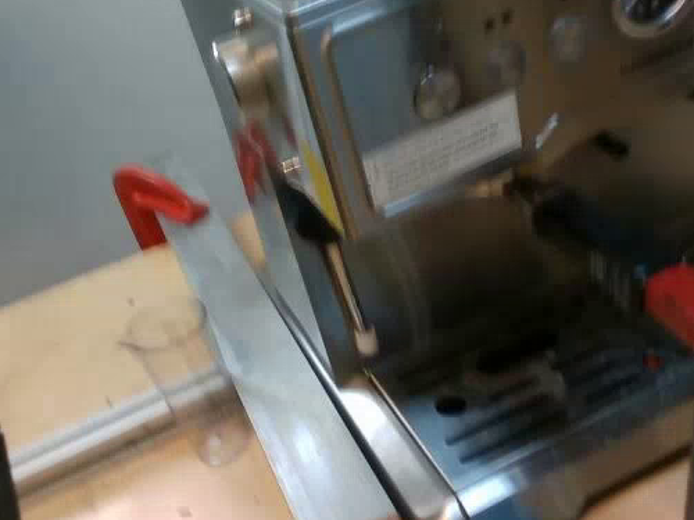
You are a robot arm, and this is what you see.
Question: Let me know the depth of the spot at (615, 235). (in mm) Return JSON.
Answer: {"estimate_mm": 356}

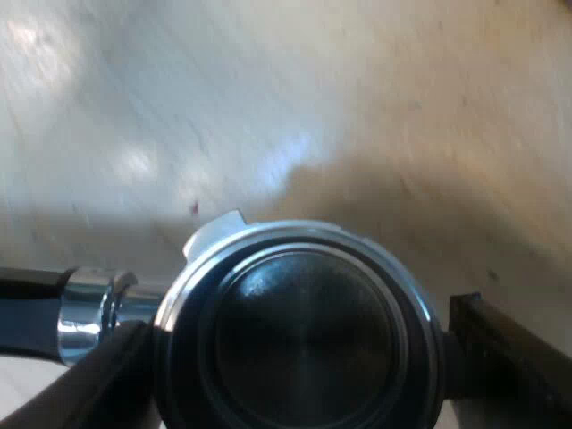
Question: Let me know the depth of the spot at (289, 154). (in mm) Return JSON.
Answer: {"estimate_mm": 184}

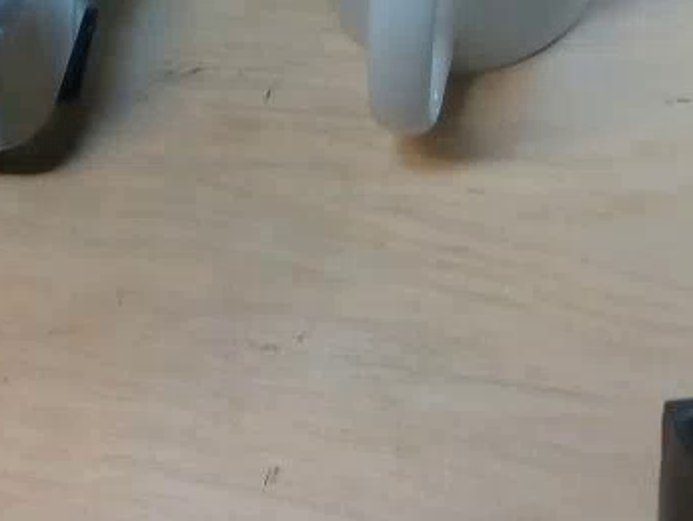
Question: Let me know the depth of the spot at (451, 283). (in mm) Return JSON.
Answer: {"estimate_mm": 317}

